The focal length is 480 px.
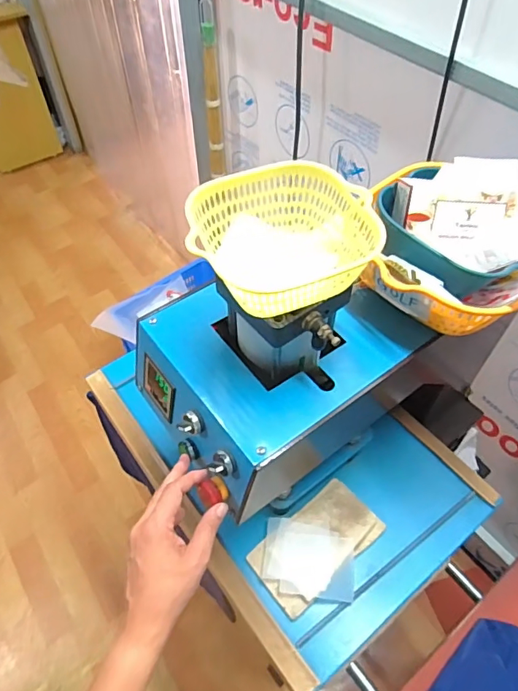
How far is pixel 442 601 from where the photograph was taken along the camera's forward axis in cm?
132.5

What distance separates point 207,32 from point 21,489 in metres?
1.464

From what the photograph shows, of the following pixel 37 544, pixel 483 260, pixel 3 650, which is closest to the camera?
pixel 483 260

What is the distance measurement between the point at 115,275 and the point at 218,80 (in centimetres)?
114.7

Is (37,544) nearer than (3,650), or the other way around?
(3,650)

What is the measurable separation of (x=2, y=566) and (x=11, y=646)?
0.737ft

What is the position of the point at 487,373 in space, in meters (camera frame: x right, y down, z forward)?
(0.490, 0.060, 1.032)

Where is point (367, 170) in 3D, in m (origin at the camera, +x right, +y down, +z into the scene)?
(0.235, -0.377, 1.035)

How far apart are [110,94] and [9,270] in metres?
0.925

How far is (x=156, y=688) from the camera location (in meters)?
1.244

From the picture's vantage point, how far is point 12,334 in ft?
6.605

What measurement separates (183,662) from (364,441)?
970 millimetres

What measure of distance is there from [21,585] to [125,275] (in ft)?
4.320

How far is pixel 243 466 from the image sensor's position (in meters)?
0.501

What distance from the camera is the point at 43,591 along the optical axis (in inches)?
55.07

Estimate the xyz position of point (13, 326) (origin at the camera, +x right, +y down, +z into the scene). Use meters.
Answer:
(-1.047, -0.082, 2.044)

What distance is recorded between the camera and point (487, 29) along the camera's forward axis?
69.5 centimetres

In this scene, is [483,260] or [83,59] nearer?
[483,260]

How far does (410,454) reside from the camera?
775mm

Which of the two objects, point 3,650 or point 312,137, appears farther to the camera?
point 3,650

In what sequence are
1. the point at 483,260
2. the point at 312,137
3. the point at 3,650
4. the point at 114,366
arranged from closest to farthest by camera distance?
the point at 483,260 < the point at 114,366 < the point at 312,137 < the point at 3,650

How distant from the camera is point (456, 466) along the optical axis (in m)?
0.759

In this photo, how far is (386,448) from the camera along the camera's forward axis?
78.0cm
